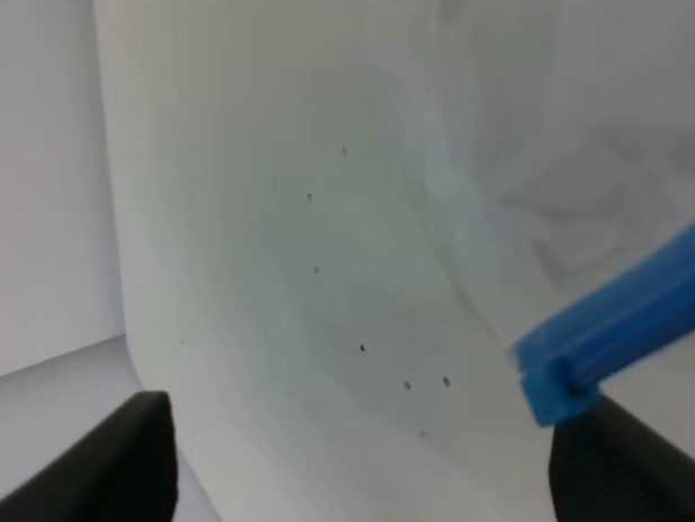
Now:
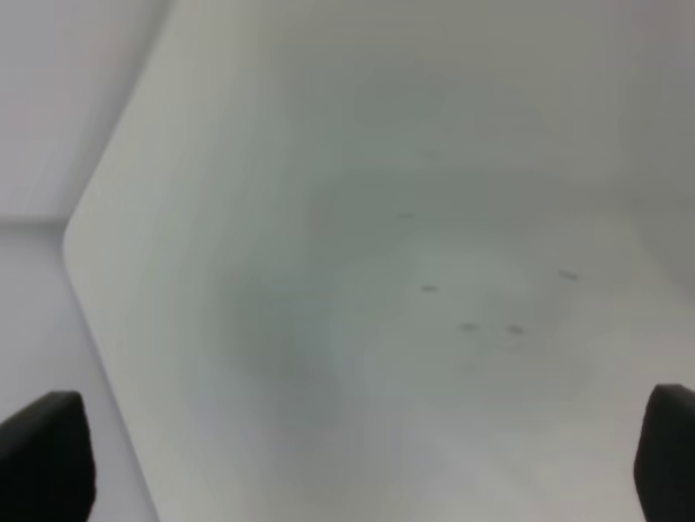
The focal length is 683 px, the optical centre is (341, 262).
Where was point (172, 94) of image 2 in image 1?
[125, 230]
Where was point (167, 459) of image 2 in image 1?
out of view
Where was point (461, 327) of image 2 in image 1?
[369, 435]
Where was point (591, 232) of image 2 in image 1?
[415, 313]
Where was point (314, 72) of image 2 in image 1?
[184, 185]
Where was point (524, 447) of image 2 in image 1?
out of view
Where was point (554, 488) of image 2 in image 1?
out of view
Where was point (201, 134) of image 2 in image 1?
[151, 264]
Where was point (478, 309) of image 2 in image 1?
[372, 414]
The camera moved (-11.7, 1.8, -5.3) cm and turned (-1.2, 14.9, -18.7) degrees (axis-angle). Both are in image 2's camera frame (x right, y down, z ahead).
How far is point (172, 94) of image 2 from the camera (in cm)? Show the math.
Match in image 1: (125, 230)
Lens distortion: small
With the camera's turn undone = (125, 230) rotated by (1.2, -14.9, 18.7) degrees = (-62, 103)
Shift in x = -62 - 172 = -234 px
Pixels from centre = -62 - 341 = -403 px
Depth = (focal length * move right - pixels from centre * move ahead) / shift = (683 * (-11.7) - (-403) * (-5.3)) / (-234) = (-7991.1 - 2135.9) / (-234) = -10127 / (-234) = 43.3 cm
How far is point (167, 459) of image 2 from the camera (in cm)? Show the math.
Match in image 1: out of view, so can't triangulate
Depth by eye ~ 47.1 cm
